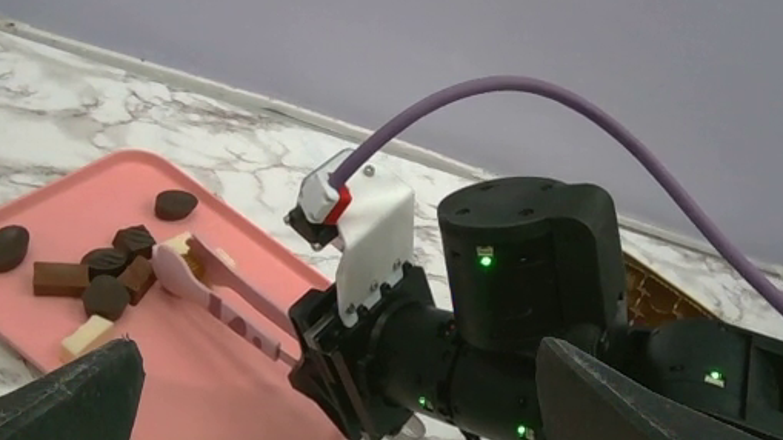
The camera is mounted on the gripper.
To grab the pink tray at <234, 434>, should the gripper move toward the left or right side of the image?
left
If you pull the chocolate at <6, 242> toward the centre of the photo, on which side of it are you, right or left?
right
